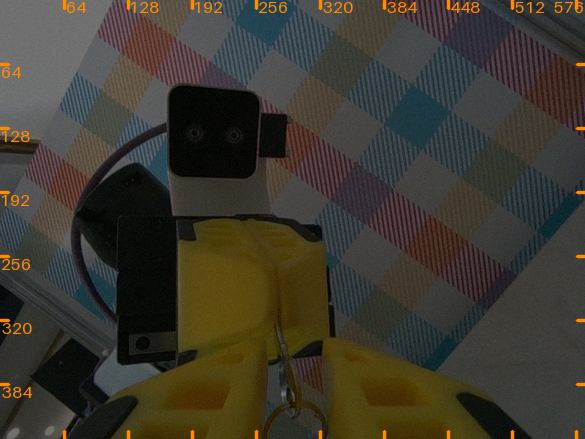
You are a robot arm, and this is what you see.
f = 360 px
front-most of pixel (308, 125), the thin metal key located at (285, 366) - The thin metal key located at (285, 366)
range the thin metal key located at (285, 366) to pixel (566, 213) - 76 cm
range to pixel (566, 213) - 65 cm
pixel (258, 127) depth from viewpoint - 17 cm
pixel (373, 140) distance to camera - 68 cm
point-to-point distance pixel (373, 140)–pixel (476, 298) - 37 cm
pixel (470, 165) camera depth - 67 cm
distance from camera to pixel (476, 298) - 69 cm
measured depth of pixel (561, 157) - 64 cm
